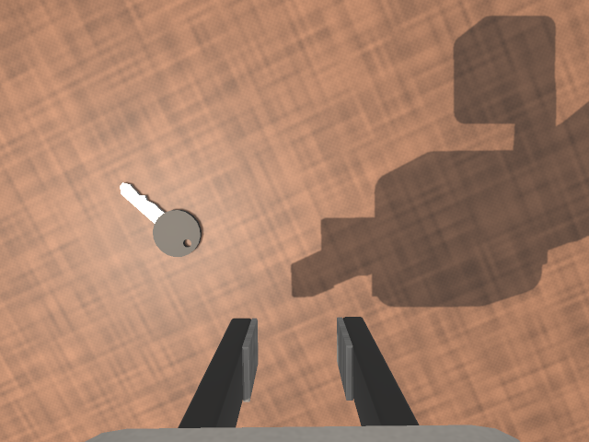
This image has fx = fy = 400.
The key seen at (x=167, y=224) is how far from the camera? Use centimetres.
19.2
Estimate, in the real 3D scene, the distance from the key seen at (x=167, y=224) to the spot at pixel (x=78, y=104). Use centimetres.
7.0
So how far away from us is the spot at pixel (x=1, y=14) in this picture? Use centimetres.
18.4
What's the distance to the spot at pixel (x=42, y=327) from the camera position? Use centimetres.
20.3
